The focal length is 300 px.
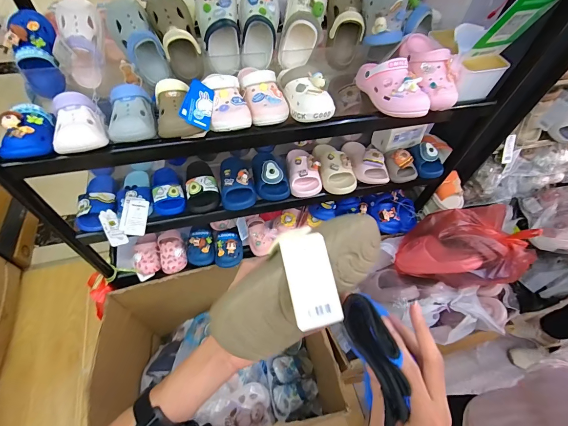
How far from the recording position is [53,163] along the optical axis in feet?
1.876

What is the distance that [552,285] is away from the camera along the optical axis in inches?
47.96

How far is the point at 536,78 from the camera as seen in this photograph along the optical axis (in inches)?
31.90

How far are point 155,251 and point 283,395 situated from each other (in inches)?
25.78

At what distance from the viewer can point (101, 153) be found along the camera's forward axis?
58.2 centimetres

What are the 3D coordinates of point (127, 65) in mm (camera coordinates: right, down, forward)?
(-341, -322, 659)

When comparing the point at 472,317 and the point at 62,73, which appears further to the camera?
the point at 472,317

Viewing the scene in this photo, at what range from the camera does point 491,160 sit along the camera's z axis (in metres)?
1.069

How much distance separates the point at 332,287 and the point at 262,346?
0.104 meters

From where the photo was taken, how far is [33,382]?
139.7 centimetres

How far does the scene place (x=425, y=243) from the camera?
3.132ft

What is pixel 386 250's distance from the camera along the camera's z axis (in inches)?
39.83

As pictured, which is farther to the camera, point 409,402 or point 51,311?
point 51,311

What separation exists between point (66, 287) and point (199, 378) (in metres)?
1.615

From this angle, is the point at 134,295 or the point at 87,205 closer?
the point at 87,205

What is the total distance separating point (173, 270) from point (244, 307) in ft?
2.388

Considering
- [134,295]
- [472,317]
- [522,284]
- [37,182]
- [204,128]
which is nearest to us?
[204,128]

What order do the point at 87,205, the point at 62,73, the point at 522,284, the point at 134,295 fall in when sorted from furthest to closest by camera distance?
the point at 522,284
the point at 134,295
the point at 87,205
the point at 62,73

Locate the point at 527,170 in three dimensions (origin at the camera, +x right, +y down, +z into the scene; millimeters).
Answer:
(921, -161, 1147)

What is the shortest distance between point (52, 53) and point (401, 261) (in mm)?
1072

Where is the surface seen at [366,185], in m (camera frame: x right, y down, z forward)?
(0.239, -0.079, 0.883)

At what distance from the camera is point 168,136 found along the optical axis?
22.58 inches

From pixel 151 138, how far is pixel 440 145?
3.089 feet
